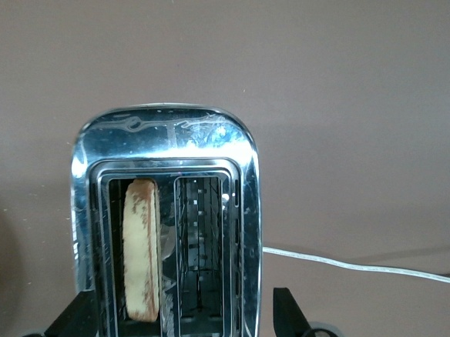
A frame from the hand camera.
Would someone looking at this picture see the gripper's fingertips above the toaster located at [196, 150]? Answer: no
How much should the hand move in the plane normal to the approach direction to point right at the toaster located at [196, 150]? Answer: right 0.2 inches, up 3.1 inches
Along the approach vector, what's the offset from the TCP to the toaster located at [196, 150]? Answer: 2.9 inches
